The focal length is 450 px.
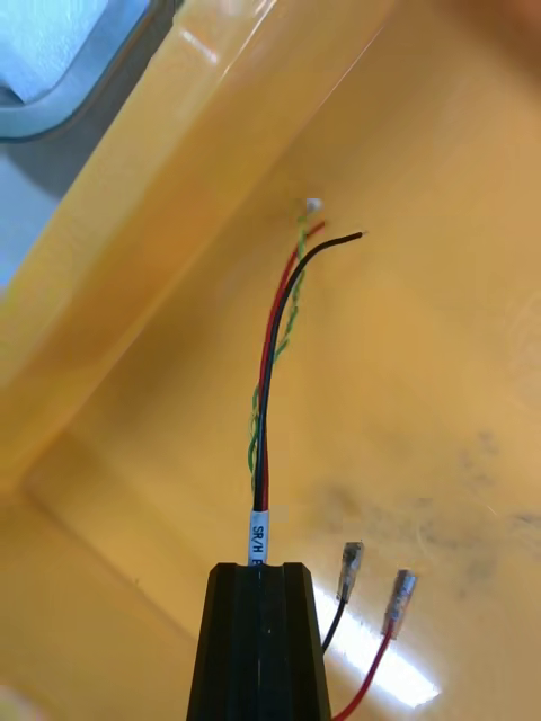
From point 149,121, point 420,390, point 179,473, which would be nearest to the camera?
point 149,121

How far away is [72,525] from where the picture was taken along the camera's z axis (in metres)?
0.213

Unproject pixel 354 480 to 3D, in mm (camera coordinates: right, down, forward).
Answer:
(38, 49, 181)

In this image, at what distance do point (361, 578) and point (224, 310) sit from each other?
129 mm

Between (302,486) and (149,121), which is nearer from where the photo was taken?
(149,121)

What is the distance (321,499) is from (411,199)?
0.121m

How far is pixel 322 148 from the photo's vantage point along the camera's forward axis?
0.153 m

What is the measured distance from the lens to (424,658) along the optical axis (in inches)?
7.73

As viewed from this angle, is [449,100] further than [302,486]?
No

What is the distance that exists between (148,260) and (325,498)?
11.8 cm

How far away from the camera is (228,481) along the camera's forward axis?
0.192 metres

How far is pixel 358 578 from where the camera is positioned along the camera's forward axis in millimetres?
192

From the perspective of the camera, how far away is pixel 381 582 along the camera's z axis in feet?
0.625

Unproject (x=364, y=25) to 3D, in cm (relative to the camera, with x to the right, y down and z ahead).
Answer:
(3.2, -10.3, 13.5)

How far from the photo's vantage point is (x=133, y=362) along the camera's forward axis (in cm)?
18.5

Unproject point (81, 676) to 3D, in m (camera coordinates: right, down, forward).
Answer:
(-0.072, 0.127, 0.177)

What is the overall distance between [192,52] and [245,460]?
0.144 meters

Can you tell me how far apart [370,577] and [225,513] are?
0.223ft

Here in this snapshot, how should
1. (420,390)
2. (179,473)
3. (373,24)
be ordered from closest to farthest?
(373,24) < (420,390) < (179,473)

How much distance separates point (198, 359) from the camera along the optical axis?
0.180 metres

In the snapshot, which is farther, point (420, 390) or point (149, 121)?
point (420, 390)

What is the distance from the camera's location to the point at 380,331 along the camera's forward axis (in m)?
0.164

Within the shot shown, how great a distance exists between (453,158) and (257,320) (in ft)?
0.285
